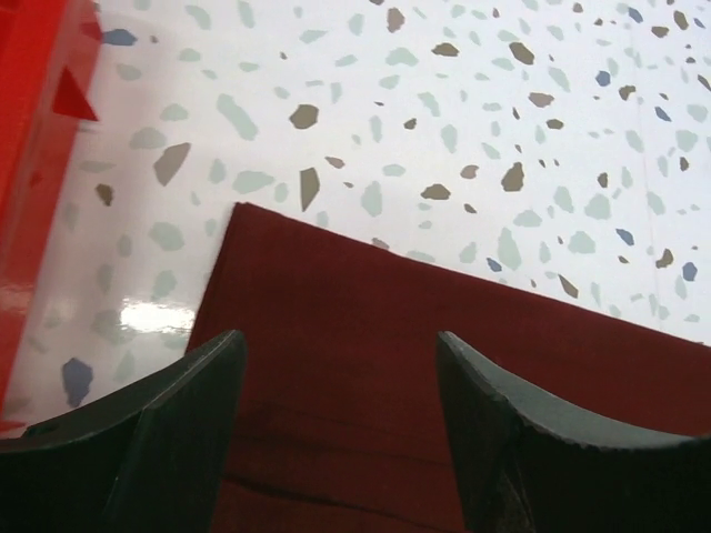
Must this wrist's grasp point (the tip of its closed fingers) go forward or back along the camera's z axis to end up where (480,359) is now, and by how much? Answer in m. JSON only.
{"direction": "back", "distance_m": 0.034}

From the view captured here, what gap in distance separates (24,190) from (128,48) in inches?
5.24

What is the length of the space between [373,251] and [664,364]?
7.84 inches

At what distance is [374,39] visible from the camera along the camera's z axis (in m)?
0.281

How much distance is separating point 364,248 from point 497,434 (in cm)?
16.5

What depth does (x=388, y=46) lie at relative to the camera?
28.2 cm

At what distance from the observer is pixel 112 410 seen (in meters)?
0.081

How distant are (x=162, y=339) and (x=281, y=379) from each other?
60 millimetres

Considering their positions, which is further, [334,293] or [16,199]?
[334,293]

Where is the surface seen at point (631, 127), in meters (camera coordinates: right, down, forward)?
(0.203, -0.108, 0.323)

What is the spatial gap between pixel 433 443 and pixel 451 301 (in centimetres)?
7.7

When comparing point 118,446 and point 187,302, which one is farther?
point 187,302

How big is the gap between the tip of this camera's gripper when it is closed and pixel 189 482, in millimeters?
63

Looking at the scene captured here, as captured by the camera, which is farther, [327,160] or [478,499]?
[327,160]

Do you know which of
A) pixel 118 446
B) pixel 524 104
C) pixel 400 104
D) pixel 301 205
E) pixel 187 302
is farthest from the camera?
pixel 524 104

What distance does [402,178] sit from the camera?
0.263 m

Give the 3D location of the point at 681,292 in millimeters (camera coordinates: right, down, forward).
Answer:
(222, 16, 298)

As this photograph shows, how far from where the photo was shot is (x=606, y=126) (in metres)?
0.316

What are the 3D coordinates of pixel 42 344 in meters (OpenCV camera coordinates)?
(-0.146, 0.034, 0.195)

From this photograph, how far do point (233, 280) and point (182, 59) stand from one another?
0.435 feet

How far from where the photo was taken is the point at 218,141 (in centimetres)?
23.8

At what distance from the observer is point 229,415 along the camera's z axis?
13.0 centimetres

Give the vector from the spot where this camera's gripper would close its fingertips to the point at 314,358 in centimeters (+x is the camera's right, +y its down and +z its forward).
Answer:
(-1.6, 2.0, 7.2)

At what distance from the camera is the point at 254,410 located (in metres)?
0.207

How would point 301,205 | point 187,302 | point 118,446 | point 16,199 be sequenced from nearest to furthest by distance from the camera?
point 118,446 → point 16,199 → point 187,302 → point 301,205

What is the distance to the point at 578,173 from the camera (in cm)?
29.9

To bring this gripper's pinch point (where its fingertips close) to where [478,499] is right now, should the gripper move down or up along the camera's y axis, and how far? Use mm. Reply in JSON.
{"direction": "down", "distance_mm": 29}
